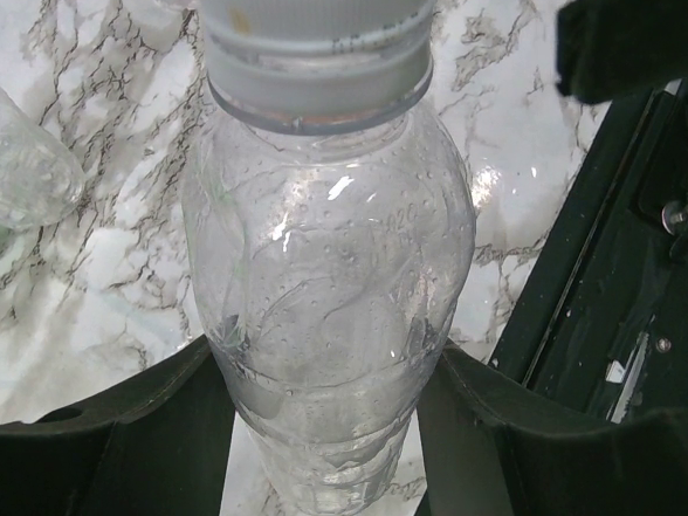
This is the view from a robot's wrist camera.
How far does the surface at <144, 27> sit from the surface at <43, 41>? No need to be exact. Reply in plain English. About 66mm apart.
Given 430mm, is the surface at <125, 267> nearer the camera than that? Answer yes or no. yes
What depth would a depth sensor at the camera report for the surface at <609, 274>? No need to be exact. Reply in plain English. Maybe 342mm.
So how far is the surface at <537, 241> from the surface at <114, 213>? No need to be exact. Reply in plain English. Somewhere around 297mm.
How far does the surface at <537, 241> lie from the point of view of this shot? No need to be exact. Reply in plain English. Somewhere near 338mm.
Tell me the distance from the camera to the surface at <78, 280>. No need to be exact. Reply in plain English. Roughly 292mm from the viewpoint.
